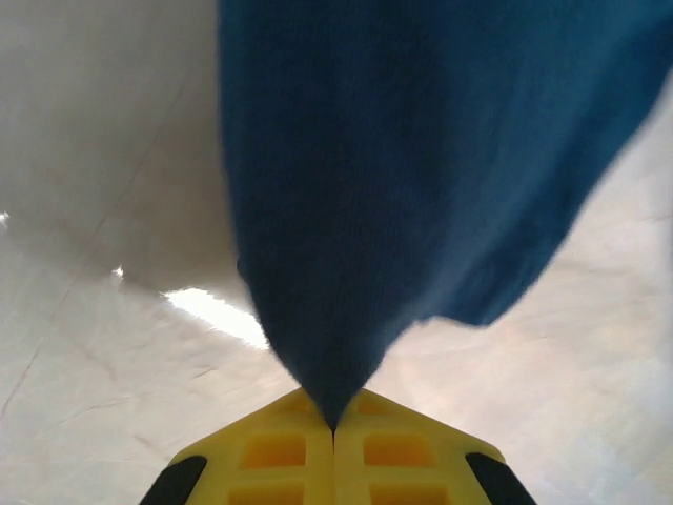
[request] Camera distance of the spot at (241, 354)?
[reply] 119 mm.
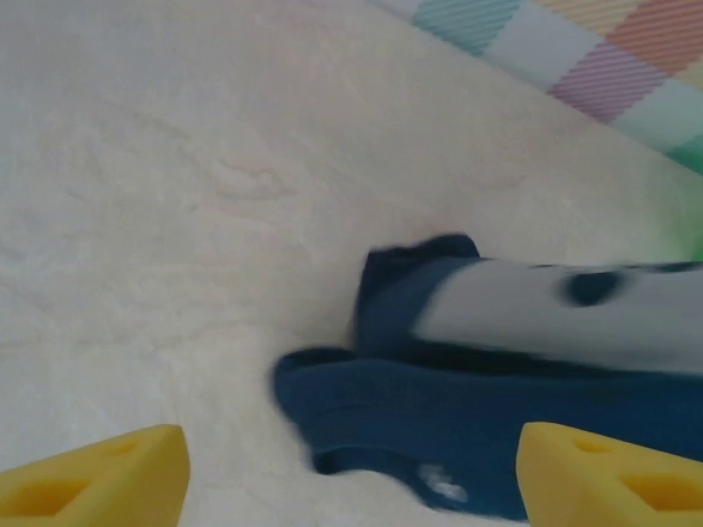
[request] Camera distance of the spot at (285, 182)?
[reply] 402 mm.
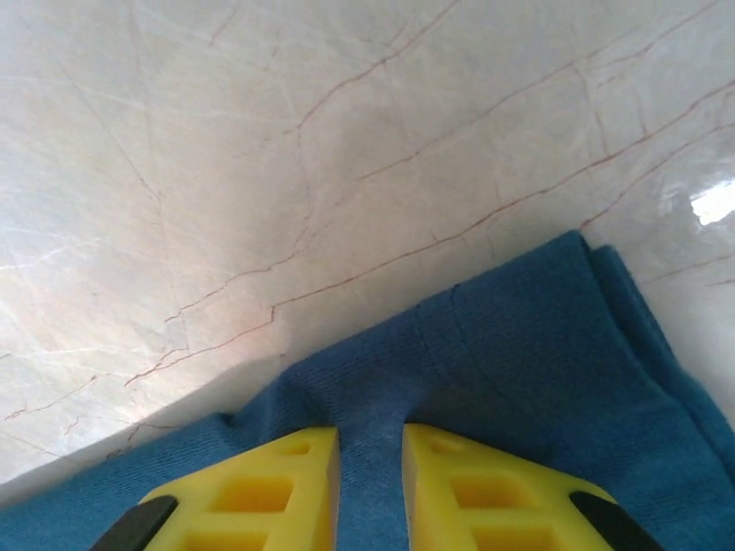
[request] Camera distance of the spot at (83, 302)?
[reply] 96 mm.
